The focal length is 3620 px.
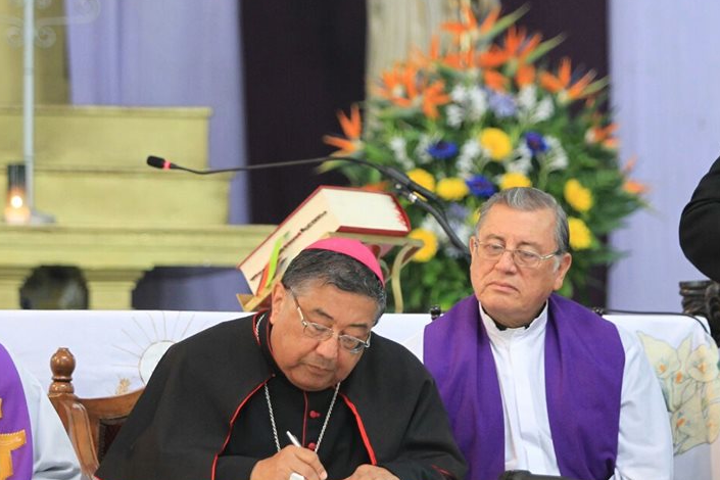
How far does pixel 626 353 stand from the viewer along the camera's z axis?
8041 millimetres

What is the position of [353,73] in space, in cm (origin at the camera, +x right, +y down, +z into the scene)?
(-3, -74, 1605)

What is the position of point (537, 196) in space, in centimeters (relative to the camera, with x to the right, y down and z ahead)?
(38, -9, 772)

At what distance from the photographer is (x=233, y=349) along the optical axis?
23.0 feet

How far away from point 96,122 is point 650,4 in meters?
2.70

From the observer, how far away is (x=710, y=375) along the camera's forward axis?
8574 millimetres

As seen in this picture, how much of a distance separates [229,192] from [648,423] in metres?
6.78

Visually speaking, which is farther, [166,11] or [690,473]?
[166,11]

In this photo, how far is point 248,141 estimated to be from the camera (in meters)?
15.8

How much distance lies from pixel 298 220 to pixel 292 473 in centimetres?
195

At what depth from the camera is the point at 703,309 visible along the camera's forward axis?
29.7ft

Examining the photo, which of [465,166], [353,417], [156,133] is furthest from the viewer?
[156,133]

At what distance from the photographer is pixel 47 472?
301 inches

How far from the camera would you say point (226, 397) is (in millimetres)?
6876

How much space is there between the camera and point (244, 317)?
752 cm

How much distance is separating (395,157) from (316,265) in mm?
3747

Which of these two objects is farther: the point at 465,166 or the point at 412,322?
the point at 465,166

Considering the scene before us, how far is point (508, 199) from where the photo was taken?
769 centimetres

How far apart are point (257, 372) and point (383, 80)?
4.61 m

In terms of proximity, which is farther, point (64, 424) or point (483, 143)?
point (483, 143)

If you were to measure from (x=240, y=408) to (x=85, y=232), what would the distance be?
5876 millimetres

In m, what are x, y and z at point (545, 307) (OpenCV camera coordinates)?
(0.42, 0.15, 8.16)

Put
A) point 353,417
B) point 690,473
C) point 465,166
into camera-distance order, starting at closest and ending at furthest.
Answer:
point 353,417 → point 690,473 → point 465,166
